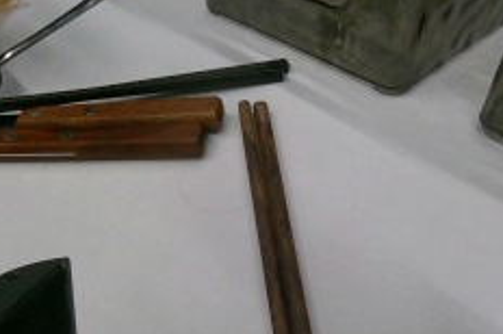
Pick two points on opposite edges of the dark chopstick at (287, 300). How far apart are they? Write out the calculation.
True size ≈ 1.2 cm
Opposite edges: (269, 304), (305, 297)
Apparent size = √((305 - 269)² + (304 - 297)²) = 37 px
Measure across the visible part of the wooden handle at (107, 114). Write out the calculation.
True size ≈ 9.6 cm
Opposite edges: (22, 114), (222, 114)
Apparent size = 222 - 22 = 200 px
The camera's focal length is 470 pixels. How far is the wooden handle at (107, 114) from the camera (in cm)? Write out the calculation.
Depth = focal length × true size / apparent size = 470 × 9.6 / 200 = 22.6 cm
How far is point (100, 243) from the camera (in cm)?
18.1
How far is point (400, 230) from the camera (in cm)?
17.6
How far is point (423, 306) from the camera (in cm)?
15.6
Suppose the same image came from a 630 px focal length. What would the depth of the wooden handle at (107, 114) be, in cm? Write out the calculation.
Depth = focal length × true size / apparent size = 630 × 9.6 / 200 = 30.2 cm
